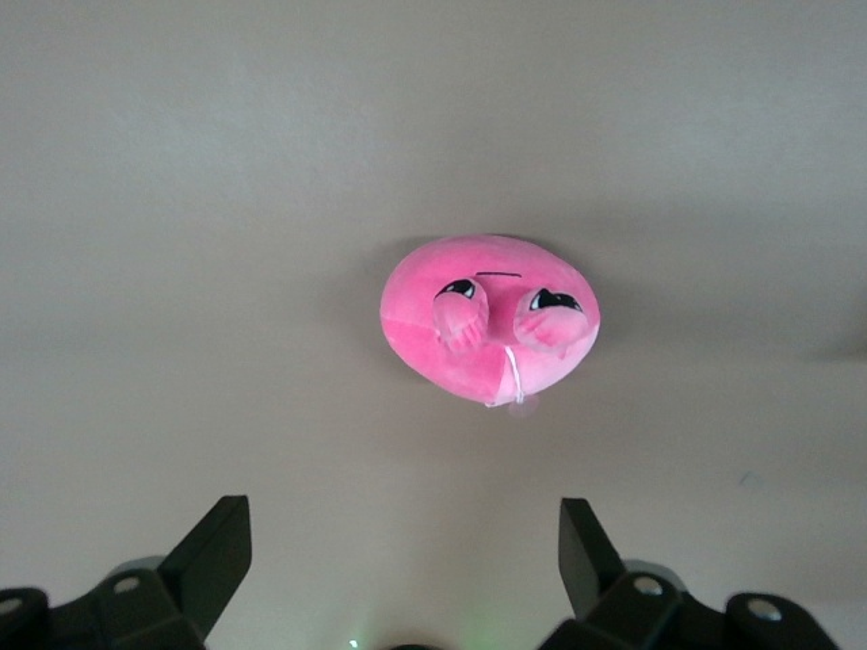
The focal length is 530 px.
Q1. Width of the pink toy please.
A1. 0.171 metres

